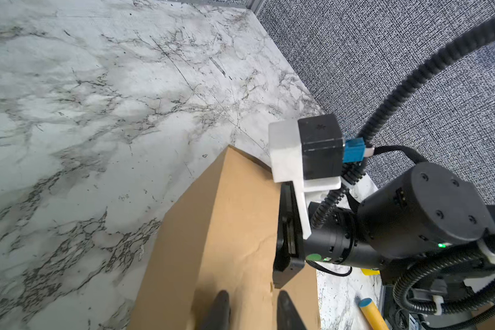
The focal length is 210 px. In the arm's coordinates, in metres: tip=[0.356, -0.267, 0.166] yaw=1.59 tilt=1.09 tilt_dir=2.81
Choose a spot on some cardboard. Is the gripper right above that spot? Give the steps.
Cardboard: pixel (214, 246)
Where the gripper would land: (245, 305)
Offset right in the picture ~ -0.018 m
Offset up in the picture ~ 0.023 m
Picture right, in the arm's axes = (cos(yaw), sin(yaw)) = (cos(1.59), sin(1.59)) = (-0.019, 1.000)
Picture up, in the arm's axes = (-sin(yaw), cos(yaw)) = (-1.000, -0.019)
Move = offset right * picture right + offset up * picture up = -0.018 * (-0.019, 1.000) + 0.023 * (-1.000, -0.019) = (-0.023, -0.018) m
Target = tip + move = (0.356, -0.267) + (-0.023, -0.018) = (0.333, -0.285) m
Length of the move = sqrt((-0.023)**2 + (-0.018)**2) = 0.029 m
Lined up (within 0.02 m)? 0.029 >= 0.02, so no
